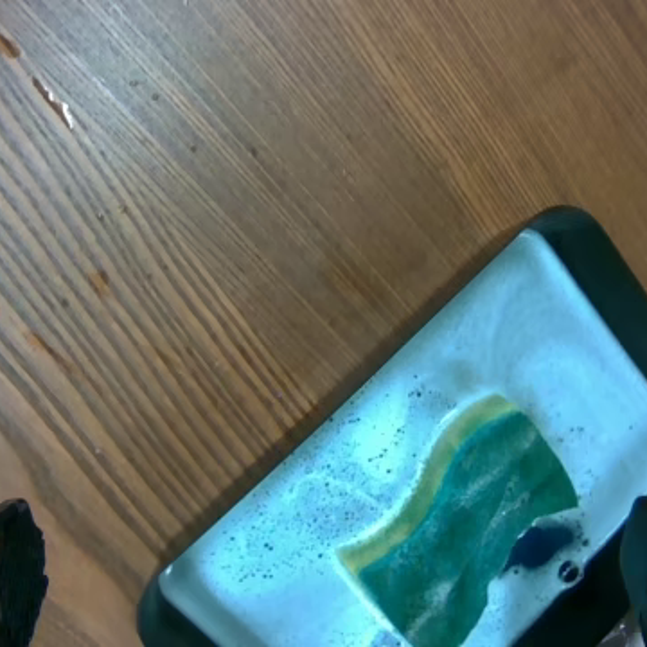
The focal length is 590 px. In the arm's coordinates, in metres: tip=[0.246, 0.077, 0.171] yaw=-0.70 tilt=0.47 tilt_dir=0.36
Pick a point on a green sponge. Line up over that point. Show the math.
Green sponge: at (495, 484)
Where the gripper would land: (239, 375)
Offset right in the picture ≈ 0.116 m
Offset up in the picture ≈ -0.049 m
Picture right, in the arm's axes = (cos(yaw), sin(yaw)) = (cos(-0.70), sin(-0.70)) = (0.765, -0.644)
Picture up, in the arm's axes = (-sin(yaw), cos(yaw)) = (0.644, 0.765)
Move = offset right × picture right + offset up × picture up = 0.116 × (0.765, -0.644) + (-0.049) × (0.644, 0.765) = (0.057, -0.112) m
Target = tip + move = (0.246, 0.077) + (0.057, -0.112) = (0.303, -0.035) m
Distance to move = √(0.057² + (-0.112)²) = 0.126 m
Lined up before the move (within 0.02 m)? 0.126 ≥ 0.02, so no
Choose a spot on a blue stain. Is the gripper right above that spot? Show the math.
Blue stain: at (545, 540)
Where the gripper would land: (239, 375)
Offset right in the picture ≈ 0.159 m
Offset up in the picture ≈ -0.090 m
Picture right, in the arm's axes = (cos(yaw), sin(yaw)) = (cos(-0.70), sin(-0.70)) = (0.765, -0.644)
Picture up, in the arm's axes = (-sin(yaw), cos(yaw)) = (0.644, 0.765)
Move = offset right × picture right + offset up × picture up = 0.159 × (0.765, -0.644) + (-0.090) × (0.644, 0.765) = (0.064, -0.171) m
Target = tip + move = (0.246, 0.077) + (0.064, -0.171) = (0.310, -0.094) m
Distance to move = √(0.064² + (-0.171)²) = 0.183 m
Lined up (within 0.02 m)? 0.183 ≥ 0.02, so no
